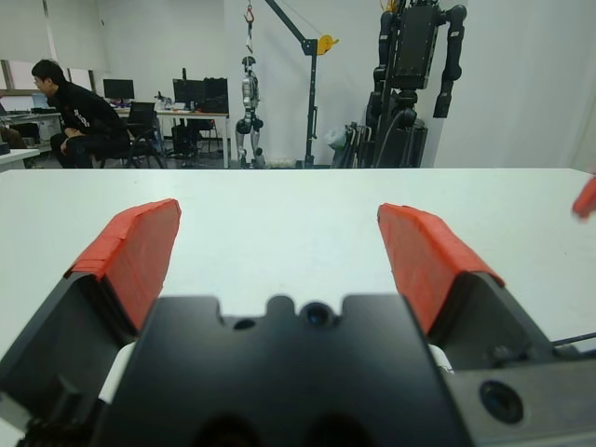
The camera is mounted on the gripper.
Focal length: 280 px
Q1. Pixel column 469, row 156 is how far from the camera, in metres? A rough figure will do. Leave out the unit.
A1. 2.8

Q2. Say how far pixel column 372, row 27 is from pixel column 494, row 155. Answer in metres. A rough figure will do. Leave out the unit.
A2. 1.8

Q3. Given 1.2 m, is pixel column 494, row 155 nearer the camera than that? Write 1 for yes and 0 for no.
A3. 0

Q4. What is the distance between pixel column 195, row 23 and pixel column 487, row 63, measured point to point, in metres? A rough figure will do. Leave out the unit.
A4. 3.6

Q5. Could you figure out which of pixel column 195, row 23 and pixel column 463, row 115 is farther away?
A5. pixel column 195, row 23

